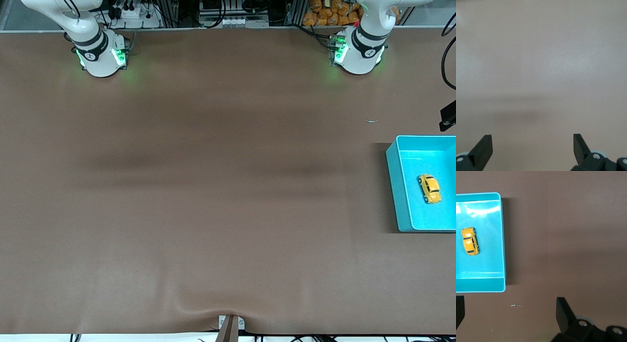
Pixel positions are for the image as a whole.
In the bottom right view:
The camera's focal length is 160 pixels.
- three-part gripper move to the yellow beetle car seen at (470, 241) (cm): left: 17.2, up: 4.7, forward: 40.7
